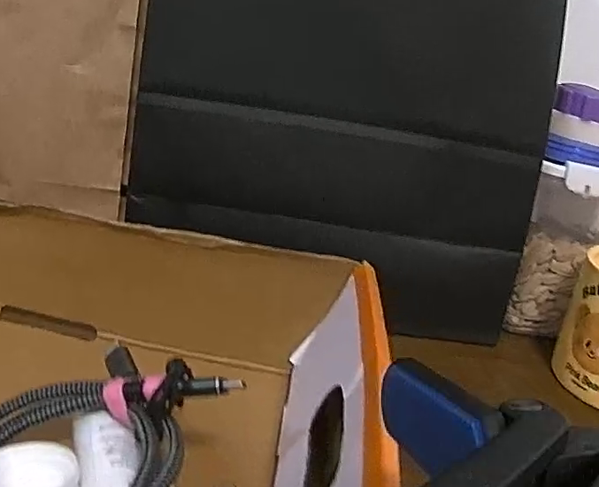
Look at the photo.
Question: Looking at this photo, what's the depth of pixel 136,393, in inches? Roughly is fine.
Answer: Around 9 inches.

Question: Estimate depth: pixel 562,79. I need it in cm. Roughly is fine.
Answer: Looks like 49 centimetres.

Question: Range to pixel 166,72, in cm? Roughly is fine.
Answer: Pixel 166,72 sits about 38 centimetres away.

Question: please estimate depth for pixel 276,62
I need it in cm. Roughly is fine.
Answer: Depth: 38 centimetres.

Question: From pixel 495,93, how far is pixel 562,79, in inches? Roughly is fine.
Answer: Around 6 inches.

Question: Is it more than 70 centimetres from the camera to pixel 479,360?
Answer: No.

